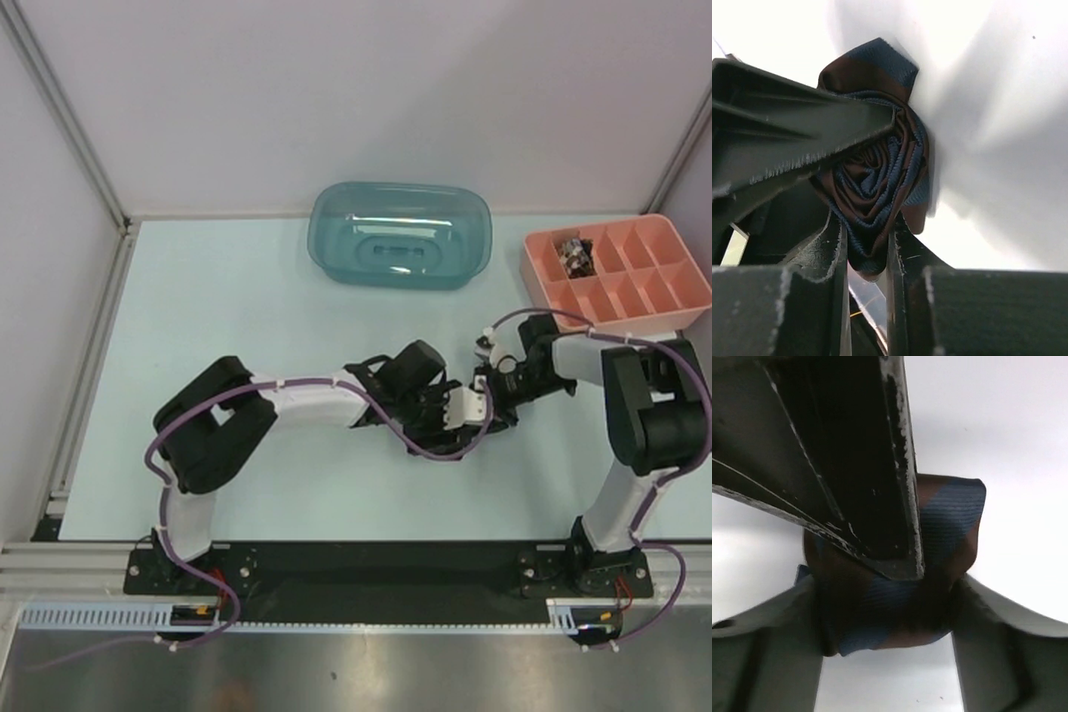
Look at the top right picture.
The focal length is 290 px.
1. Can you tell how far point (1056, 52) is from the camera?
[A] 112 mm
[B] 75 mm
B
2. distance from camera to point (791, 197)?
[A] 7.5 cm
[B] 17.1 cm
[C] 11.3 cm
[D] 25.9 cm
B
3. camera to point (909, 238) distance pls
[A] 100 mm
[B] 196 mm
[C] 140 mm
A
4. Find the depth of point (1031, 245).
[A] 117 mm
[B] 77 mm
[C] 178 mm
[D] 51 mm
A
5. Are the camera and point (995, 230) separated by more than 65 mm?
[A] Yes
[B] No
A
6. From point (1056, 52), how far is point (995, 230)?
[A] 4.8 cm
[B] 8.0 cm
B
